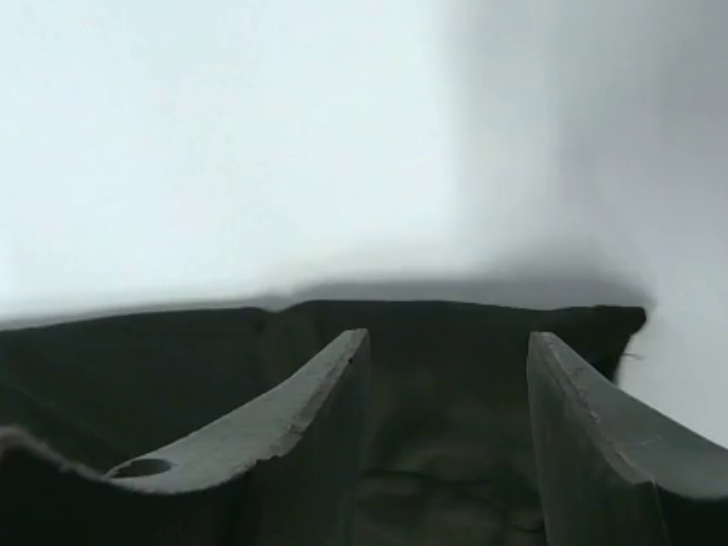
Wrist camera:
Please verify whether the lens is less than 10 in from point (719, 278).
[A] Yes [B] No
[A] Yes
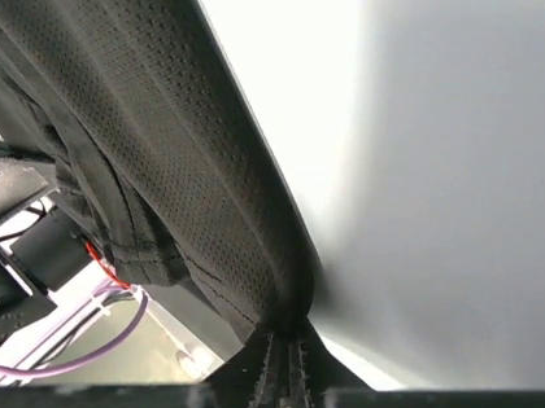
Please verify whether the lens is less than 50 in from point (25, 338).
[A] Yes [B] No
[A] Yes
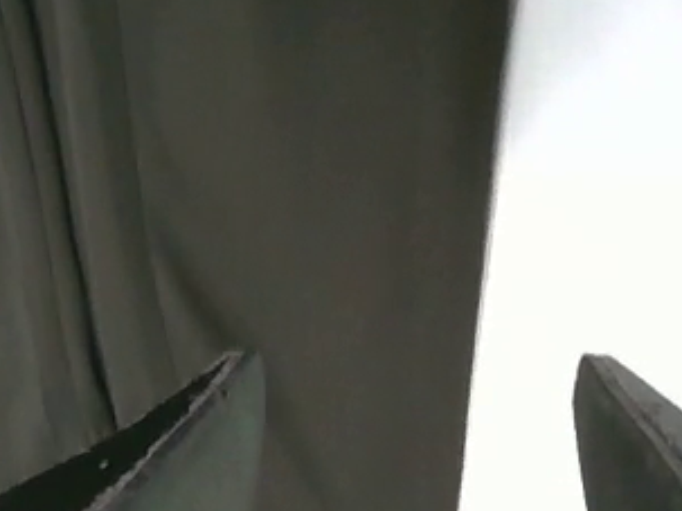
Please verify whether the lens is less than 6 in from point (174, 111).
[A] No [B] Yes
[A] No
